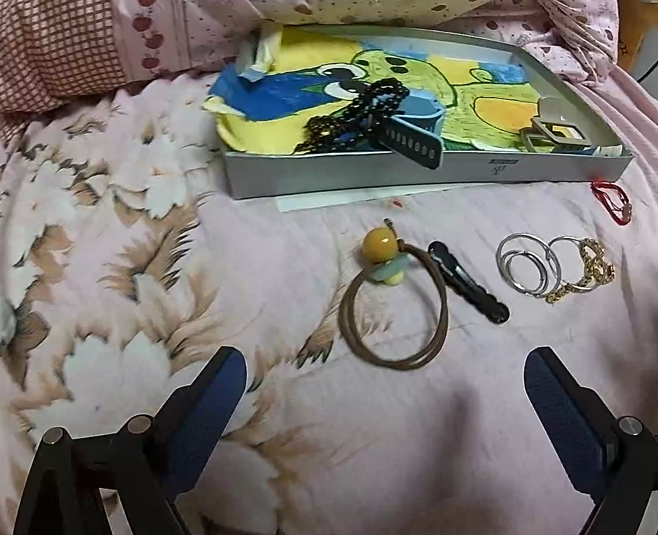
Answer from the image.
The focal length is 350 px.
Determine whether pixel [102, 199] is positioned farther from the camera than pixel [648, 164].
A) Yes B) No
B)
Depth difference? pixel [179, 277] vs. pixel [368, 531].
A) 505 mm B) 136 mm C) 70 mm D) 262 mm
C)
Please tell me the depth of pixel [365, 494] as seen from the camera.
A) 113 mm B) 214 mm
A)
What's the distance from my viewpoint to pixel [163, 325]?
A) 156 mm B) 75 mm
A)
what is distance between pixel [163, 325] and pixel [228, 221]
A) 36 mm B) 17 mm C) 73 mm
C)
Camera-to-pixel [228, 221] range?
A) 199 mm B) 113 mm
A)
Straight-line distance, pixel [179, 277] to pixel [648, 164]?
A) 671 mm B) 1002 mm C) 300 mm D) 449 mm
D)
